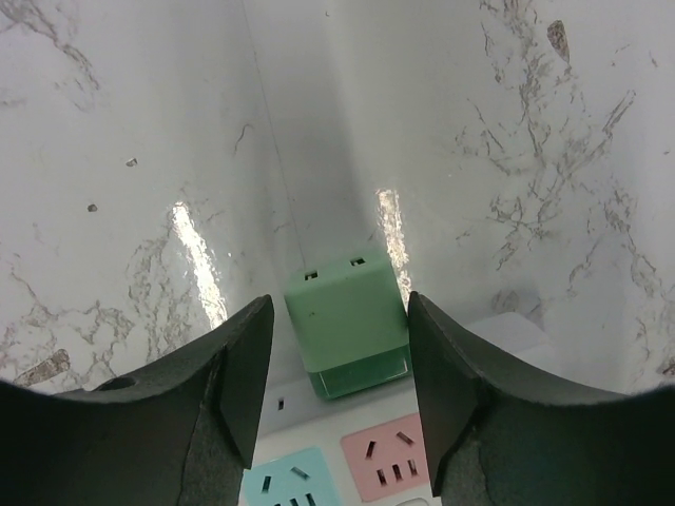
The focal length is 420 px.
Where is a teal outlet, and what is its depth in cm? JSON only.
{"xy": [345, 305], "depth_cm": 14.4}
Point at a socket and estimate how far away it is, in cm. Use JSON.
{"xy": [385, 453], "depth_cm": 15.7}
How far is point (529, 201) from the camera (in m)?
0.170
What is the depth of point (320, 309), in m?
0.144
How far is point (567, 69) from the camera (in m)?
0.157
